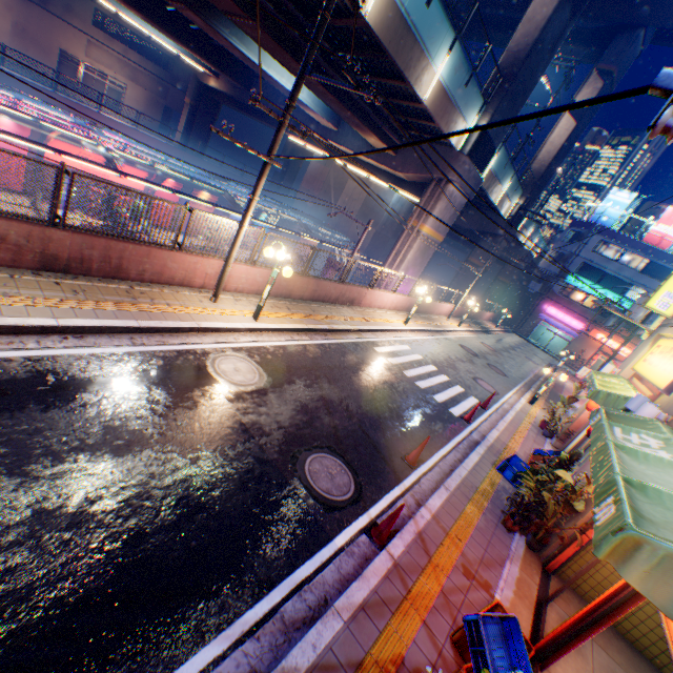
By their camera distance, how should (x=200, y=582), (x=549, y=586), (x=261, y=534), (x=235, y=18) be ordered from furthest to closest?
(x=235, y=18) > (x=549, y=586) > (x=261, y=534) > (x=200, y=582)

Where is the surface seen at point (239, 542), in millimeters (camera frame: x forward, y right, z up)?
(4543, -1313, -2775)

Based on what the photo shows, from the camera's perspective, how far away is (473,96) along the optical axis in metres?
17.2

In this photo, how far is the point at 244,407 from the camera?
6.89m

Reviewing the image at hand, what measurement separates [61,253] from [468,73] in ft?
60.2

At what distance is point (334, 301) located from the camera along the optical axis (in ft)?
50.4

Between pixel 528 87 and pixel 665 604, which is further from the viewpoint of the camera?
pixel 528 87

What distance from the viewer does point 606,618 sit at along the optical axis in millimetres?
4367

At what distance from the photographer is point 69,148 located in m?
23.5

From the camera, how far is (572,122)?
2756 centimetres

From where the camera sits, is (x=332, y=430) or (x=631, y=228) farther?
(x=631, y=228)

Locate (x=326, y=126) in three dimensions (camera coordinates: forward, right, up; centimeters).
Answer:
(2441, -72, 1522)

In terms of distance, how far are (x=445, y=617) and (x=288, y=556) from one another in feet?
7.93

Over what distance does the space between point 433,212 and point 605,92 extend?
21.4m

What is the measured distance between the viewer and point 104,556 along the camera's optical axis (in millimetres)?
3711

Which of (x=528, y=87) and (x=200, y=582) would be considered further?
(x=528, y=87)

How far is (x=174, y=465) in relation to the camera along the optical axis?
5.04 m

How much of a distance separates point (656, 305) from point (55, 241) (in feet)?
59.7

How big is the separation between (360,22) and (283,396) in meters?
12.7

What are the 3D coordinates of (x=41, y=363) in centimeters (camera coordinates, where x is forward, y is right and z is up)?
(545, -478, -43)

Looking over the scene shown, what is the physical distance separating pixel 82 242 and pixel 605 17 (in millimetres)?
38178

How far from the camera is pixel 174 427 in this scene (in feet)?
18.5

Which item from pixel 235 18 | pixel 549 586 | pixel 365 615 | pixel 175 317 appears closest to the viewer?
pixel 365 615
